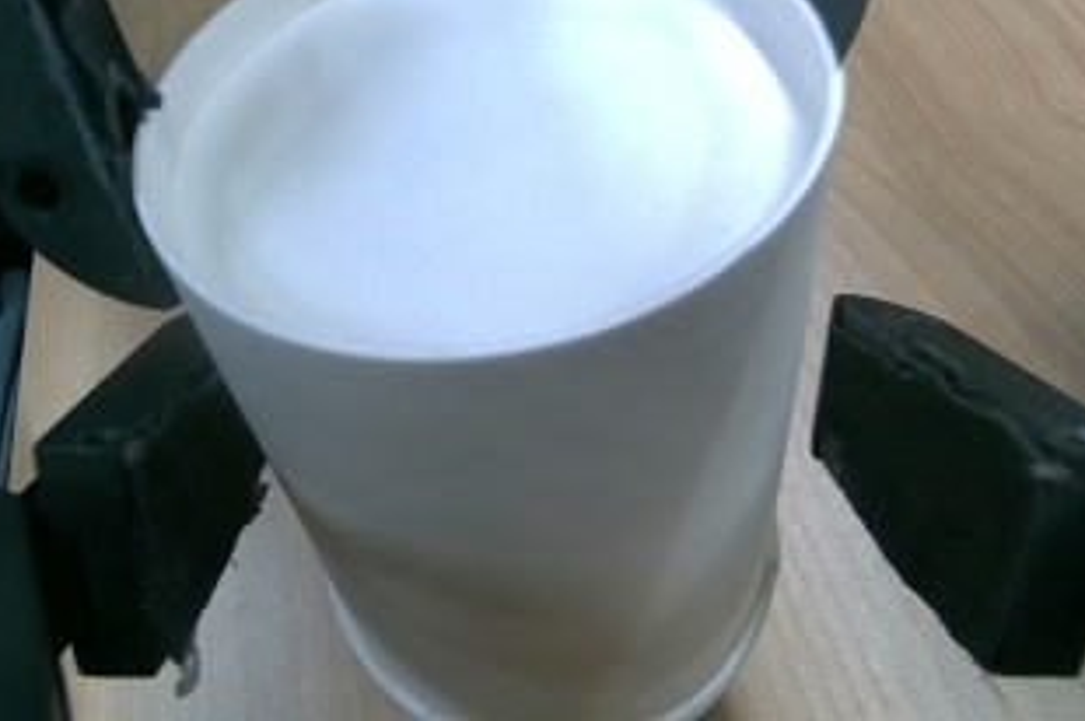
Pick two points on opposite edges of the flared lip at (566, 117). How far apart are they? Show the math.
True size ≈ 5.9 cm
Endpoints: (135, 184), (841, 76)
Apparent size = √((841 − 135)² + (184 − 76)²) = 714 px
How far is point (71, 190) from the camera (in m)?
0.069
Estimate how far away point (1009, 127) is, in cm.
20.6
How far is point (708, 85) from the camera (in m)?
0.067
